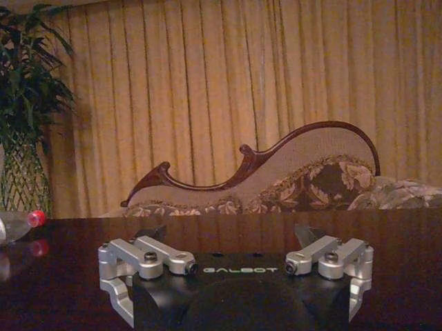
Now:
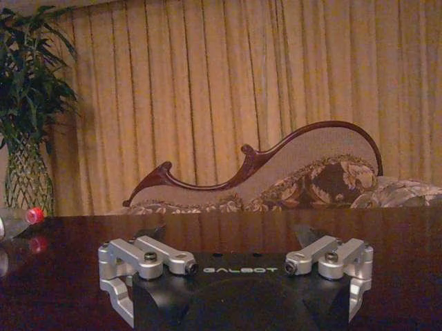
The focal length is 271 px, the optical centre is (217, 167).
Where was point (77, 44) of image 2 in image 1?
[74, 43]
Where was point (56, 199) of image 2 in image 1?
[53, 200]
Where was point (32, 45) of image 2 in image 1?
[28, 44]
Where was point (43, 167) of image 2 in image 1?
[39, 167]
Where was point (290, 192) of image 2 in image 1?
[289, 192]
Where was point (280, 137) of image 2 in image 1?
[278, 137]
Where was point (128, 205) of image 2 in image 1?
[126, 206]
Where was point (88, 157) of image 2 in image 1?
[84, 157]
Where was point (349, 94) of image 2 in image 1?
[346, 94]
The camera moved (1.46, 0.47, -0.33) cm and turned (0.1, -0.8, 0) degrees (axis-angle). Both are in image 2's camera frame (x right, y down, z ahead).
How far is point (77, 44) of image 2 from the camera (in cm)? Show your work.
Match in image 1: (74, 43)
Lens distortion: small
With the camera's turn undone = (74, 43) rotated by (-0.1, 0.8, 0) degrees = (79, 44)
Disparity in x = 79 − 77 = 2 px, too small to triangulate
Estimated depth ≈ 249.6 cm
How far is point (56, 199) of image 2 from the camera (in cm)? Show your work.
Match in image 1: (53, 200)
Lens distortion: small
With the camera's turn undone = (53, 200) rotated by (-0.1, 0.8, 0) degrees = (58, 200)
Disparity in x = 58 − 56 = 2 px, too small to triangulate
Estimated depth ≈ 263.4 cm
